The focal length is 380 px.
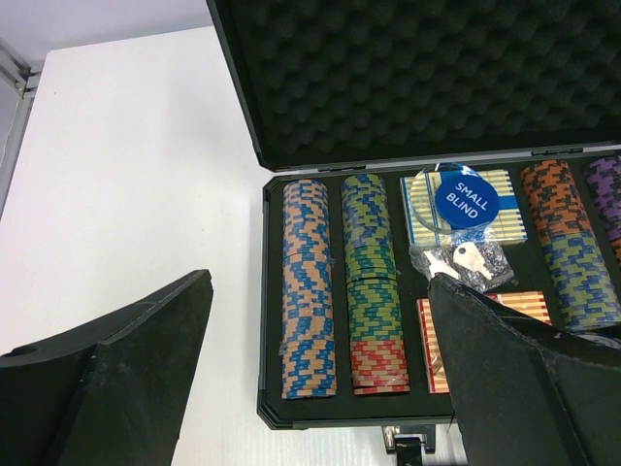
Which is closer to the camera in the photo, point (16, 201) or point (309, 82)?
point (309, 82)

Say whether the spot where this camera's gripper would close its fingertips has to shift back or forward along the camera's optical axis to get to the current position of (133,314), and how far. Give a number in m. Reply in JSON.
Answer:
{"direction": "back", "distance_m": 0.051}

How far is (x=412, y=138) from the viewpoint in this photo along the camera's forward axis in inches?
13.13

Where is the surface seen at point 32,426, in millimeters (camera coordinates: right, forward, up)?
(-46, 61, -31)

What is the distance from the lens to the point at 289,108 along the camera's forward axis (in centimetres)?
30.5

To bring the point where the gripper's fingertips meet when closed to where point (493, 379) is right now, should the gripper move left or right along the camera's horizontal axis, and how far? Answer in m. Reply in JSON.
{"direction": "right", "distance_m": 0.043}

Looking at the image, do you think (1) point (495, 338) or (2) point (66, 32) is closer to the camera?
(1) point (495, 338)

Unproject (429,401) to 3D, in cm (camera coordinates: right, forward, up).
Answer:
(7.8, 25.9, -11.6)

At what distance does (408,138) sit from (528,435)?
0.287m

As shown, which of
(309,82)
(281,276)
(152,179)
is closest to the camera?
(309,82)

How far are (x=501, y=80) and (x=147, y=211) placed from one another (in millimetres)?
361

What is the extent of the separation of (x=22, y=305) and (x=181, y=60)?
13.77 inches

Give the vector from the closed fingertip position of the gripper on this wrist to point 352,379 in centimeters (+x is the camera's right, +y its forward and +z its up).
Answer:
(2.6, 12.1, -8.5)

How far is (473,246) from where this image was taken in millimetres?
287

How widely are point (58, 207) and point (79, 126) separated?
11.6 centimetres

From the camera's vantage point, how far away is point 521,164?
32.7 cm

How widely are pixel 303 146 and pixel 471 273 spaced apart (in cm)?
17.6

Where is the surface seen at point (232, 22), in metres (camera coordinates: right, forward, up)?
(-0.053, 0.239, 0.134)

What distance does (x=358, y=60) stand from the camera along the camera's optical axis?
0.273 metres

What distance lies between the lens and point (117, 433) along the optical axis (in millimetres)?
83

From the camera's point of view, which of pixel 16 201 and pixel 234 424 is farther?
pixel 16 201

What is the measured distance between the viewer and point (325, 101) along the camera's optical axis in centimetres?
30.1

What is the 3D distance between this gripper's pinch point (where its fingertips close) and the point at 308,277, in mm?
141

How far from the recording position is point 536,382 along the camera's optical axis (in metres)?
0.074

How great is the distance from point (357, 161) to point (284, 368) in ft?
0.606

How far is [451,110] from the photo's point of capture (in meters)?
0.311

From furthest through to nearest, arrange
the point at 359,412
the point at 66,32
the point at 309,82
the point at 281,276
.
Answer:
the point at 66,32
the point at 281,276
the point at 309,82
the point at 359,412
